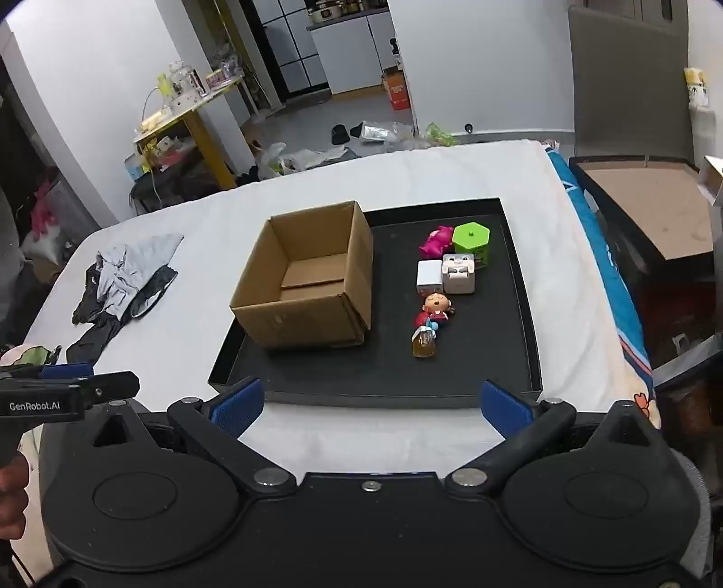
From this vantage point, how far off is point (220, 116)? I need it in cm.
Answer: 170.9
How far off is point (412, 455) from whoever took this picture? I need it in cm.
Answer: 34.7
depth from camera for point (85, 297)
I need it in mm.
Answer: 797
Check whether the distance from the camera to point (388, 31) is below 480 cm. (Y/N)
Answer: Y
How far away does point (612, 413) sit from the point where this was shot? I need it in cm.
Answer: 7.1
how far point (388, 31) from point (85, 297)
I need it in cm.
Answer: 265.9
